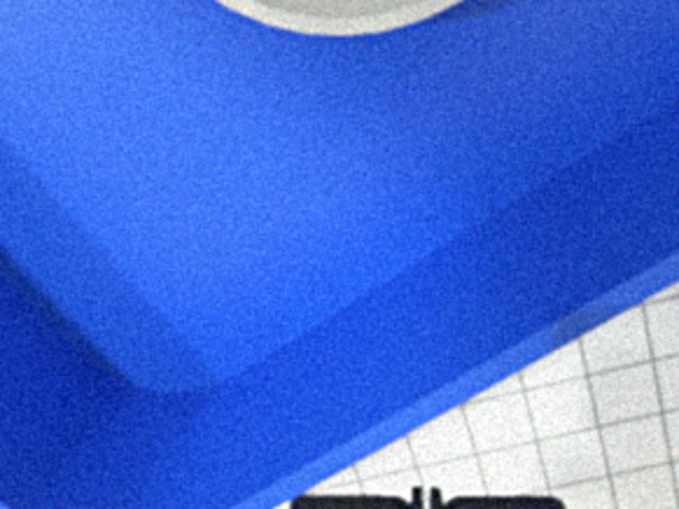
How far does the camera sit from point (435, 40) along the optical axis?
190 mm

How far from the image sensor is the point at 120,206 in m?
0.207

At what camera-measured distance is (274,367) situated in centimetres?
21.4

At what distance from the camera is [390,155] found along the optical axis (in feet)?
0.658

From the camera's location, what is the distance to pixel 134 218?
0.208 meters
